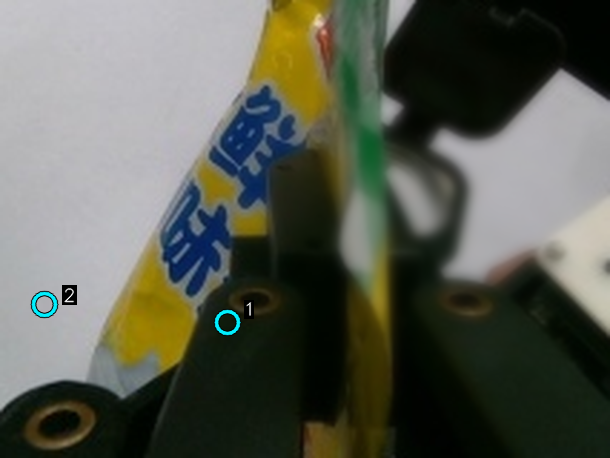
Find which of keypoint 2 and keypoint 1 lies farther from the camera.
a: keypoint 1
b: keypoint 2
b
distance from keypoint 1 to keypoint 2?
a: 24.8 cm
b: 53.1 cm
a
